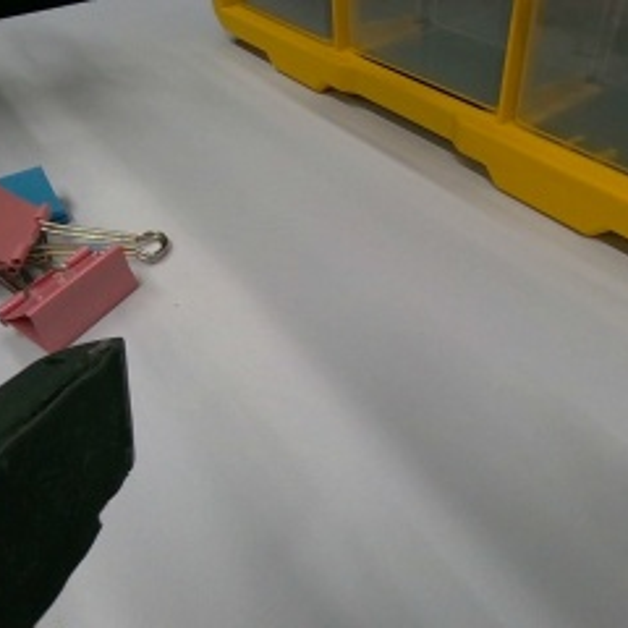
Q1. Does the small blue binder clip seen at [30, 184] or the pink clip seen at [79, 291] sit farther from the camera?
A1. The small blue binder clip.

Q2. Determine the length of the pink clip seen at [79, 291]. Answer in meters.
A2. ~0.043 meters.

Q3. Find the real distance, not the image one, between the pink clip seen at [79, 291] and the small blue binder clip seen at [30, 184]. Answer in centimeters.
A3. ~8.2 centimeters.

